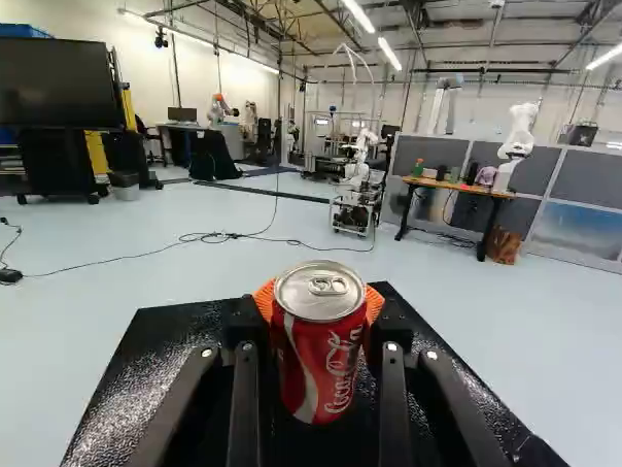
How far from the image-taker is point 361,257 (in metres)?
2.449

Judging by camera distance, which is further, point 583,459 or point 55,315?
point 55,315

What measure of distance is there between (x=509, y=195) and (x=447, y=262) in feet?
2.781

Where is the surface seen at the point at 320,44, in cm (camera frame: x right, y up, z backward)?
(29.9, 555.4, -746.6)

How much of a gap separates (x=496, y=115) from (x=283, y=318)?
8786 mm

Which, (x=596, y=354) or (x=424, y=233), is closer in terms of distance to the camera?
(x=596, y=354)

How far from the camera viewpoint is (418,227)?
129.75 inches

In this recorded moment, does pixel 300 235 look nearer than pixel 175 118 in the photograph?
Yes

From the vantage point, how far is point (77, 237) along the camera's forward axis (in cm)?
244.7

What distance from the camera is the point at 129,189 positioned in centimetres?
354.9

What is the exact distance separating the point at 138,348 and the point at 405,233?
3200 millimetres

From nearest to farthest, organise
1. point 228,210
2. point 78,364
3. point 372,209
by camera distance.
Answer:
point 78,364, point 372,209, point 228,210

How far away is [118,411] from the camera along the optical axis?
27.3cm

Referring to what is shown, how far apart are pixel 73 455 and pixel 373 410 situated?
31.2 cm

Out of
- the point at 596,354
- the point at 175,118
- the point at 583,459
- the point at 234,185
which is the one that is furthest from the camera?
the point at 175,118

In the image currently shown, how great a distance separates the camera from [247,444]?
0.267 ft

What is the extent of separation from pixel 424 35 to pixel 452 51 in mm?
875

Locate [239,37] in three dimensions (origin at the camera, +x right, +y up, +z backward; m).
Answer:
(-1.939, 5.316, -6.962)

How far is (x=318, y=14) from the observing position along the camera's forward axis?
20.544ft

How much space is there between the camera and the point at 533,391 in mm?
1139

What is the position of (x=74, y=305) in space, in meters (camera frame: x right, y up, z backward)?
(-1.458, -0.447, -1.534)

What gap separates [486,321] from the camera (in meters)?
1.632

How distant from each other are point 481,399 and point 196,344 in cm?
39.5
